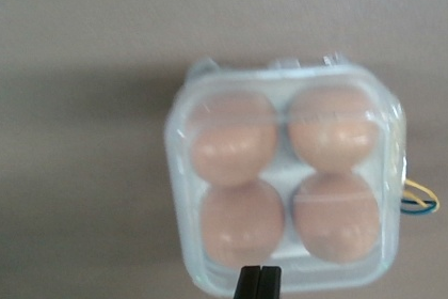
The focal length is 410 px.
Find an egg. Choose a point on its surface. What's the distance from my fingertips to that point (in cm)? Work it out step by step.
Where the fingertips would meet: at (261, 290), depth ~ 16.4 cm
Egg: at (337, 222), depth ~ 18.9 cm
Forward = object depth - fingertip depth = 18.9 - 16.4 = 2.5 cm
Right of the fingertips ~ 3.3 cm
Down from the fingertips ~ -2.2 cm
Total distance = sqrt(forward**2 + right**2 + down**2) = sqrt(2.5**2 + 3.3**2 + (-2.2)**2) = 4.7 cm
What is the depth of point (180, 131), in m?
0.185
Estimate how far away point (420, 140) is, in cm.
23.6
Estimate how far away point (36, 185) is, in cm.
22.6
